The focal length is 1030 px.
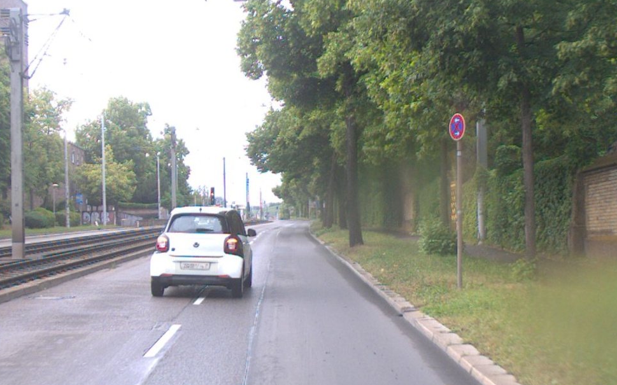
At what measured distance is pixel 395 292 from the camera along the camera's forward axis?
59.2 feet

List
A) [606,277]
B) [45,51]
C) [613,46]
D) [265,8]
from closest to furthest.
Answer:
[613,46], [606,277], [45,51], [265,8]

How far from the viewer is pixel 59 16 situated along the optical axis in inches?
1238

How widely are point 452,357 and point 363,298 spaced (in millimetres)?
6974

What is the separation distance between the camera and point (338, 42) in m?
31.3

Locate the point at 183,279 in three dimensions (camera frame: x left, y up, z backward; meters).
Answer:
(2.08, -1.37, -17.09)

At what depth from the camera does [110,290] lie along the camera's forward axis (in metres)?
19.5

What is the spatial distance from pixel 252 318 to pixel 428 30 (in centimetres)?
642

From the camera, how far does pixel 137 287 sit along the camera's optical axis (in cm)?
2011

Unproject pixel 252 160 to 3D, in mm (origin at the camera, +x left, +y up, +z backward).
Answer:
(3677, 2015, -67216)

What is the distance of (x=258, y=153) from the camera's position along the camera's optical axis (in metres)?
66.8

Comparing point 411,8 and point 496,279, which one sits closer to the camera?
point 411,8

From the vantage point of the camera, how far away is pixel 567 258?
26.4 metres

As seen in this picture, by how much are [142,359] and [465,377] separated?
3.36 m

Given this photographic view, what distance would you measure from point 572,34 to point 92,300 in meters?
9.19

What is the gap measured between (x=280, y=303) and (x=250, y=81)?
64.5ft

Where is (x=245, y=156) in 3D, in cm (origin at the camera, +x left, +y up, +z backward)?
(413, 226, -6758)

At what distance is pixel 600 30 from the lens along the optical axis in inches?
628

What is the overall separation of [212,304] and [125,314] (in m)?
1.95

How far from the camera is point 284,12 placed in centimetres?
3335

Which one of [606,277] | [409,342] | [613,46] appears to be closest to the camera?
[409,342]

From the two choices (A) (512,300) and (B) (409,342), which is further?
(A) (512,300)

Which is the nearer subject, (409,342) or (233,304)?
(409,342)
